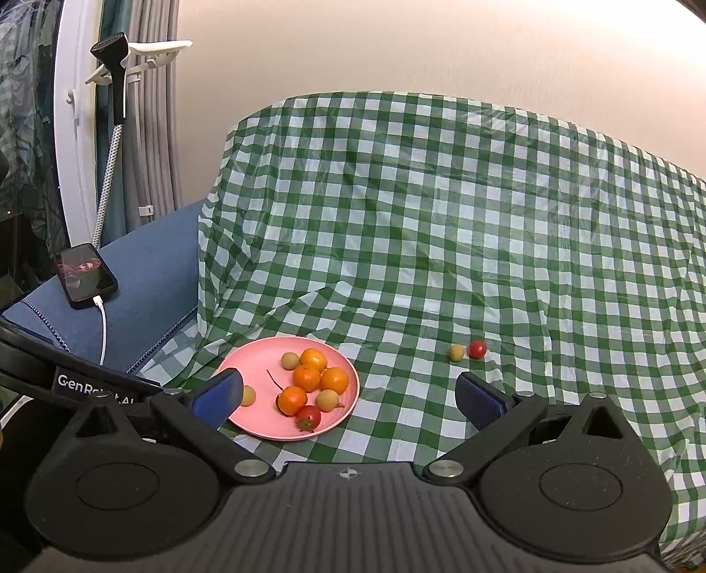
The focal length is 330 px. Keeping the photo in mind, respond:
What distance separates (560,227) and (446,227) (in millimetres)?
280

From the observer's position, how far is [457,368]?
1.651 ft

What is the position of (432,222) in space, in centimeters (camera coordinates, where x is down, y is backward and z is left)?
(-15.6, -68.7, -17.7)

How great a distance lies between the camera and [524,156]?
0.650 metres

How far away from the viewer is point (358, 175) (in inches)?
28.17

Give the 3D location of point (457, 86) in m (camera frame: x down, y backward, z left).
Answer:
(-0.557, -0.717, -0.287)

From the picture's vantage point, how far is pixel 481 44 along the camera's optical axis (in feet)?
2.100

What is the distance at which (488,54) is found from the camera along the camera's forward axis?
0.650 meters

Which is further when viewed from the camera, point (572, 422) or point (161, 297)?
point (161, 297)

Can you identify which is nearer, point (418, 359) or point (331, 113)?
point (418, 359)

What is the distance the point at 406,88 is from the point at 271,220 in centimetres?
51.1

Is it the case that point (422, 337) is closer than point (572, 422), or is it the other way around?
point (572, 422)

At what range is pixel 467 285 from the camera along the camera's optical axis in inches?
25.08

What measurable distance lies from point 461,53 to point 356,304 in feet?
2.369

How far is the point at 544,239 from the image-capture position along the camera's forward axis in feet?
2.119

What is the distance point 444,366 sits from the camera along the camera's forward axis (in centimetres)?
50.8

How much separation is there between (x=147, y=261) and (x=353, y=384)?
1.216ft
